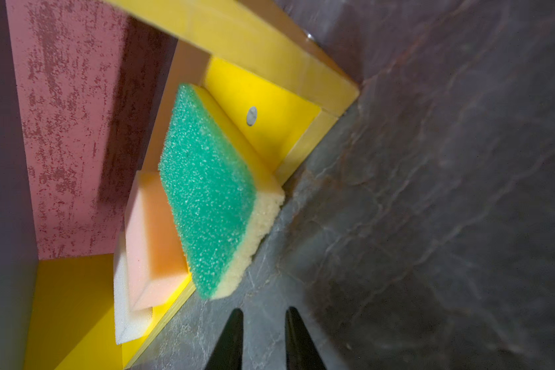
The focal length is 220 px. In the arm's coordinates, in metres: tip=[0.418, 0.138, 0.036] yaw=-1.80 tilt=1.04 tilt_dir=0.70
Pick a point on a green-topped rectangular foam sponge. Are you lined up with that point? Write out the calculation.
Green-topped rectangular foam sponge: pixel (226, 195)
Going straight down, the gripper lands at: (294, 306)
Gap right in the picture ≈ -0.014 m
Gap up in the picture ≈ 0.050 m
Picture right, in the arm's axes = (cos(yaw), sin(yaw)) = (cos(-1.80), sin(-1.80)) = (-0.227, -0.974)
Picture up, in the arm's axes = (-sin(yaw), cos(yaw)) = (0.974, -0.227)
Move = gap right * picture right + gap up * picture up = -0.014 * (-0.227, -0.974) + 0.050 * (0.974, -0.227) = (0.052, 0.002) m
New position = tip + move = (0.418, 0.138) + (0.052, 0.002) = (0.470, 0.140) m
Distance to move = sqrt(0.052^2 + 0.002^2) = 0.052 m
Lined up (within 0.02 m)? 0.052 >= 0.02, so no
